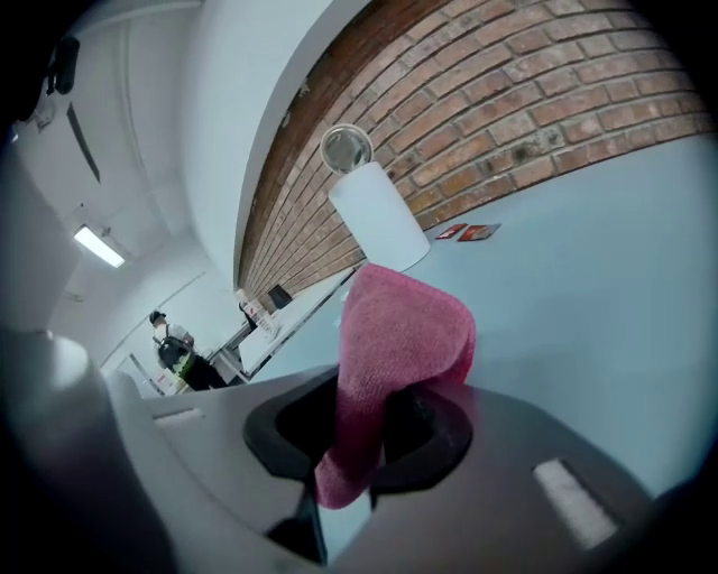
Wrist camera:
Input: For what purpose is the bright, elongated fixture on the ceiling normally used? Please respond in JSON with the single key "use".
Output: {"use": "lighting the room"}
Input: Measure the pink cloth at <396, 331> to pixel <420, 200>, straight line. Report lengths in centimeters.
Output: About 48.9 cm
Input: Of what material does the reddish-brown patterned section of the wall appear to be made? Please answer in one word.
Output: Brick
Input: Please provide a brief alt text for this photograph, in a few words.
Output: Gripper holding a pink cloth above a table
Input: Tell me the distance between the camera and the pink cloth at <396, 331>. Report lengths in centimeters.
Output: About 8.7 cm
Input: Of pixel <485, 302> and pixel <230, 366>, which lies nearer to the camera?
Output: Pixel <485, 302>
